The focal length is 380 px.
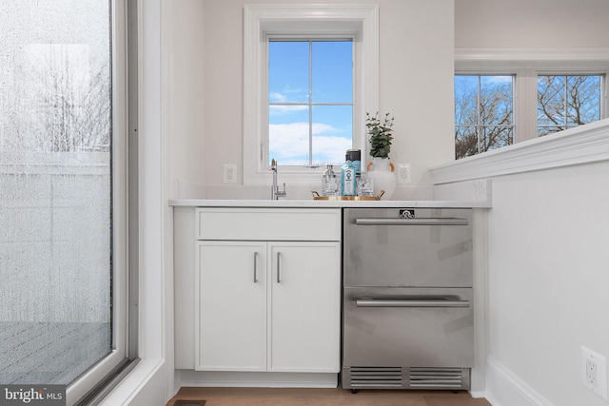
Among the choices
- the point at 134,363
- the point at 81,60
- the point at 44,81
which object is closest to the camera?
the point at 44,81

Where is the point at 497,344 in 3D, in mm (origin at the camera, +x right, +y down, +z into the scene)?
(849, 625, 1675)

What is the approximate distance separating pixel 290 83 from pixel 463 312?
5.66 ft

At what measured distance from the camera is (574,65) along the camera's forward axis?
8.89ft

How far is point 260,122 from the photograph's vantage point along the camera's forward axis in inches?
94.6

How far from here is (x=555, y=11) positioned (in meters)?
2.66

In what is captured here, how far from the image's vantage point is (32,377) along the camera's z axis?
1.02m

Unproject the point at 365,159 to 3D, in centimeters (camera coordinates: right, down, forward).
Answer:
(39, -27, 239)

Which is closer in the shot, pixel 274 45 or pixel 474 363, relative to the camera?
pixel 474 363

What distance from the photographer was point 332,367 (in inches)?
67.9

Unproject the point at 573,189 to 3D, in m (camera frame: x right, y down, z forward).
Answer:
(0.85, -0.04, 1.20)

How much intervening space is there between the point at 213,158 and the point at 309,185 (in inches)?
24.4

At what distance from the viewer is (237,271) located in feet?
5.66

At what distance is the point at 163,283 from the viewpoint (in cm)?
163

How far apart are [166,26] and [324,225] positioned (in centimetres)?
112

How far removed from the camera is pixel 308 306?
172 centimetres

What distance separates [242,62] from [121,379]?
6.00 feet

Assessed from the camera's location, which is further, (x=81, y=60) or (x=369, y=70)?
(x=369, y=70)

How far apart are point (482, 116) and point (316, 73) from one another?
1243 millimetres

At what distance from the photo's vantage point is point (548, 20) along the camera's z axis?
2.66 meters

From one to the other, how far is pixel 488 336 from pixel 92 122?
186cm

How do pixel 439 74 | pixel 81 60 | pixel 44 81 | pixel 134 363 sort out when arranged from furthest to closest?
pixel 439 74
pixel 134 363
pixel 81 60
pixel 44 81

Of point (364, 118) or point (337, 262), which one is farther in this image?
point (364, 118)
